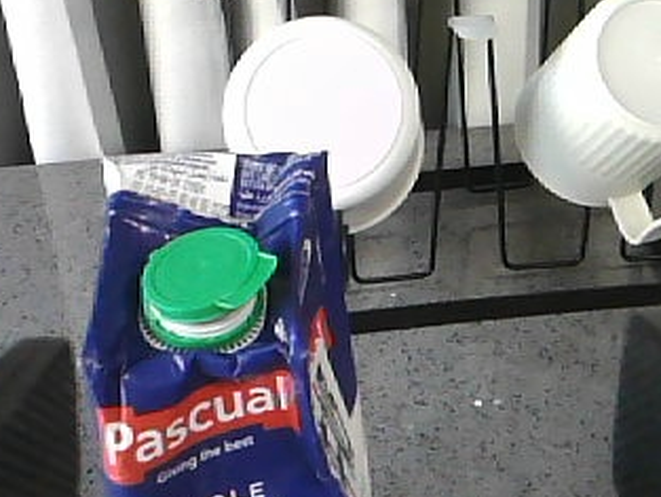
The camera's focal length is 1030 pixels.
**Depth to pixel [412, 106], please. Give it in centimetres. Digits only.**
43.0

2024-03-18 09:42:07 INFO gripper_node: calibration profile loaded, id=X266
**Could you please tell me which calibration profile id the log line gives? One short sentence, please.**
The calibration profile id is X266.

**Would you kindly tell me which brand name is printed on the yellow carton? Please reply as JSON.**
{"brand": "Pascual", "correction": "The carton is mainly blue, not yellow."}

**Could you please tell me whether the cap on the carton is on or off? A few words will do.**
On the carton

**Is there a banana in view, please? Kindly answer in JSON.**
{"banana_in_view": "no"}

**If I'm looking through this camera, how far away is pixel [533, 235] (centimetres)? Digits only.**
58.5

